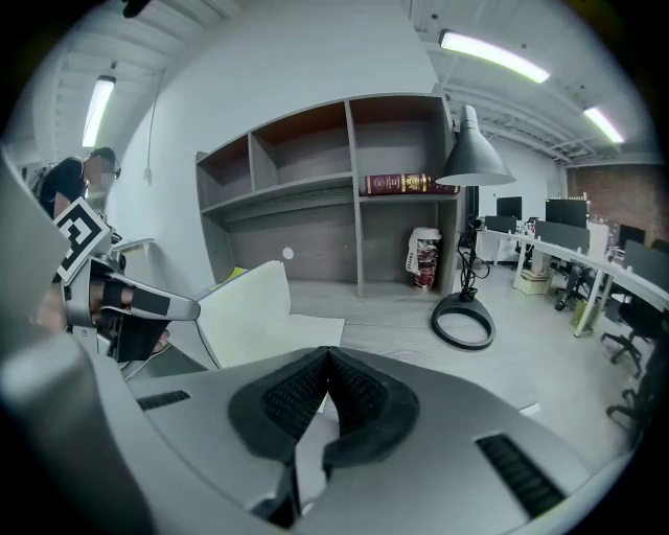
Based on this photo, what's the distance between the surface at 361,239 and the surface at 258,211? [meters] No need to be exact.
about 0.43 m
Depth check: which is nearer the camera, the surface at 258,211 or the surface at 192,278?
the surface at 258,211
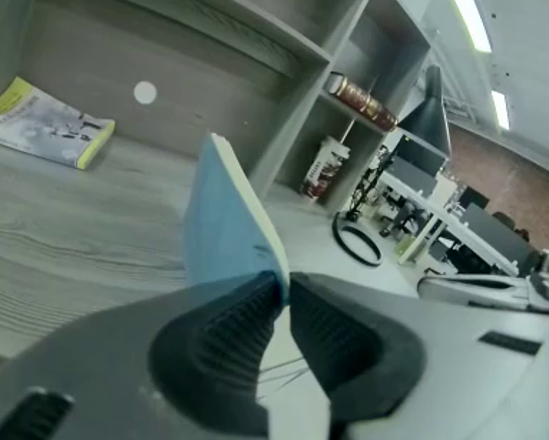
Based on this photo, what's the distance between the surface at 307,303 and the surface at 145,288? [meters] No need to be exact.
about 0.19 m
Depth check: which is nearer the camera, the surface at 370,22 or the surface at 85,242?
the surface at 85,242
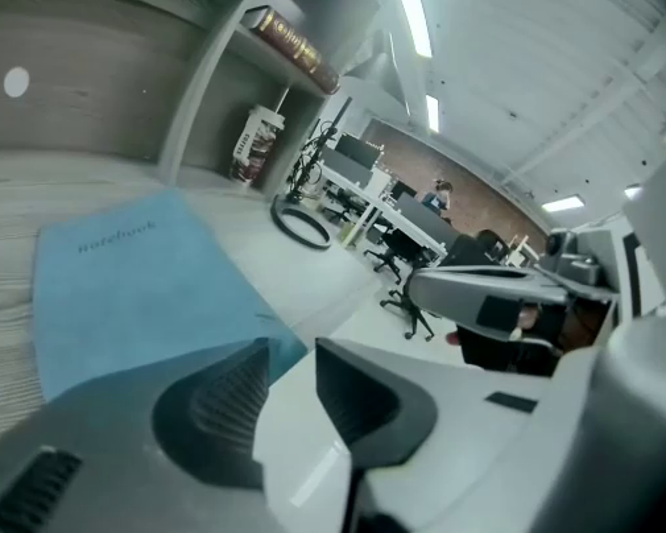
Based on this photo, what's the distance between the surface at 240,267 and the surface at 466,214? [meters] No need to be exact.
about 5.48 m
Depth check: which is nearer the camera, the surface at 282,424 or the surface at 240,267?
the surface at 240,267
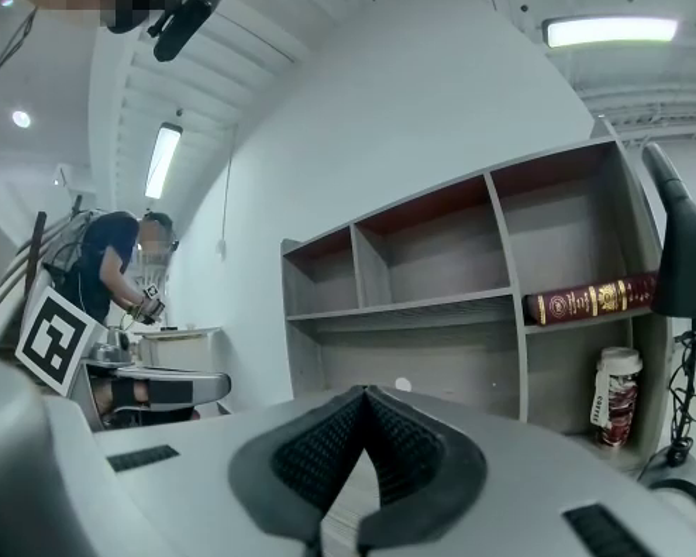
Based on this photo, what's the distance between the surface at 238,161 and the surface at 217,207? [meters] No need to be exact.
about 0.44 m
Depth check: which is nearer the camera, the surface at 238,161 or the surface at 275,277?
the surface at 275,277
